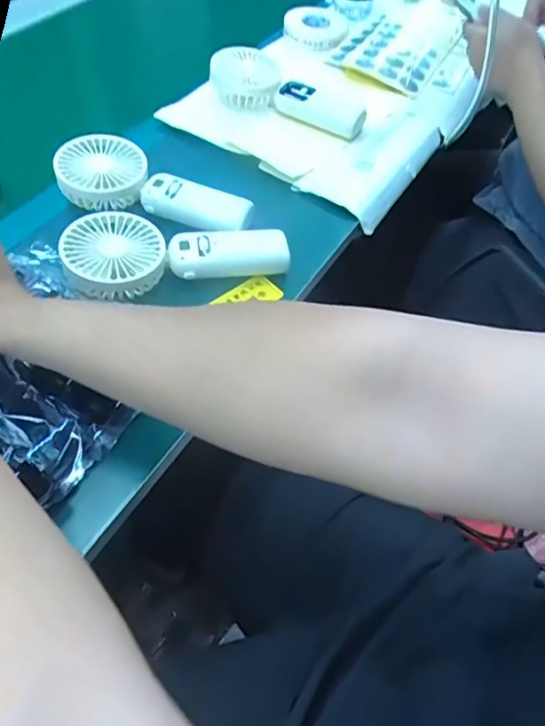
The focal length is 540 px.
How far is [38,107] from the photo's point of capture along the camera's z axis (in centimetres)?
144.1

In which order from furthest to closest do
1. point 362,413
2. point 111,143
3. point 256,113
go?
point 256,113, point 111,143, point 362,413

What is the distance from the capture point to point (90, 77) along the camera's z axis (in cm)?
146.3

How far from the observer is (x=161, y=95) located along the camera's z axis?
1438 millimetres

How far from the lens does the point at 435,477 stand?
0.838 ft

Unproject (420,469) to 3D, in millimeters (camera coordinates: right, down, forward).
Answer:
(70, 50, 258)

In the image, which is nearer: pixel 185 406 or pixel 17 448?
pixel 185 406

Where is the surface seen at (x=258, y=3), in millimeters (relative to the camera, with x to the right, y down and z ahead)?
(-28, -726, 1096)

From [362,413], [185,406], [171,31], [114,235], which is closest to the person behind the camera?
[362,413]

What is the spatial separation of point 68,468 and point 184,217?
0.280 m

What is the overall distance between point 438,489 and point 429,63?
0.734 metres

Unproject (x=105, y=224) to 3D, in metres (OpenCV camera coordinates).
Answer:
(-0.154, -0.128, 0.500)

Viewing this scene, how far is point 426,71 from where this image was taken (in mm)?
774

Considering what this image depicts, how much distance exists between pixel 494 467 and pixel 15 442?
1.012ft

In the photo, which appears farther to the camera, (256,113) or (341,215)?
(256,113)

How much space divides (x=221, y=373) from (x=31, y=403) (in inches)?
6.75

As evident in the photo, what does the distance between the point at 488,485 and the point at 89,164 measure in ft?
1.587

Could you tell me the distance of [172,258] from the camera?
0.490 metres

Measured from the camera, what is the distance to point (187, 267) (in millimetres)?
483

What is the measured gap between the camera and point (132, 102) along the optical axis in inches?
58.58

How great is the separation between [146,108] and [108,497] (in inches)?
54.17

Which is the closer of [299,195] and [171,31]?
[299,195]

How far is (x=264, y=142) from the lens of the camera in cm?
71.3
